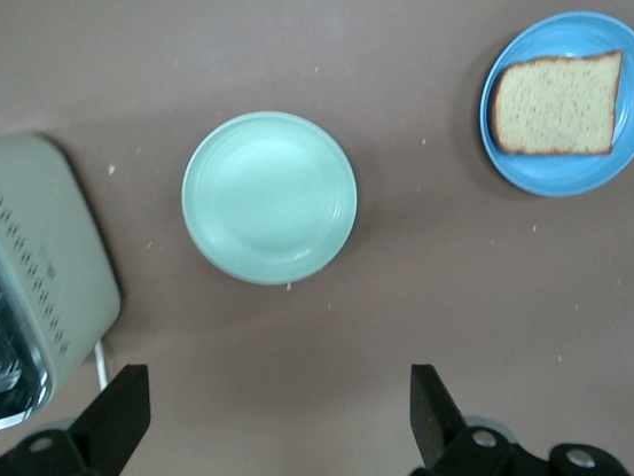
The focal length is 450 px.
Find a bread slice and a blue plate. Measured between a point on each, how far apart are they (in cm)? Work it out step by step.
Bread slice: at (554, 103), depth ~ 48.6 cm
Blue plate: at (577, 33), depth ~ 48.2 cm
Offset across the image ~ 7.9 cm
Depth offset = 48.6 - 48.2 = 0.4 cm
Total distance = sqrt(offset across the image**2 + depth offset**2) = sqrt(7.9**2 + 0.4**2) = 7.9 cm
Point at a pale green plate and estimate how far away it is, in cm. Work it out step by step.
Pixel: (268, 192)
Edge pixels: (182, 198), (355, 198)
Apparent span = 355 - 182 = 173 px
Actual span ~ 19.9 cm
Depth = focal length * actual span / apparent span = 450 * 19.9 / 173 = 51.8 cm
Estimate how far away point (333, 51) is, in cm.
49.3
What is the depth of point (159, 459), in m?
0.622
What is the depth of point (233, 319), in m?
0.571
